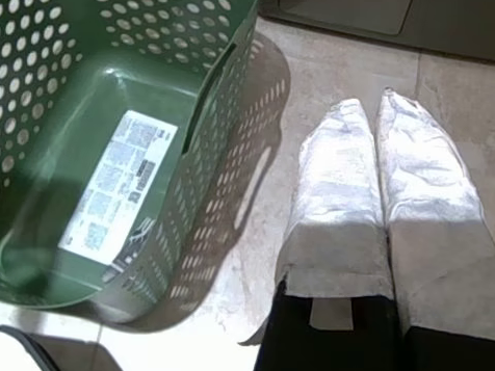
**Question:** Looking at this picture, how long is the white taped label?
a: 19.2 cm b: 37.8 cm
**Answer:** a

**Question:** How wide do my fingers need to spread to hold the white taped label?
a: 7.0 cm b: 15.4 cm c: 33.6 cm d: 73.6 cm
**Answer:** a

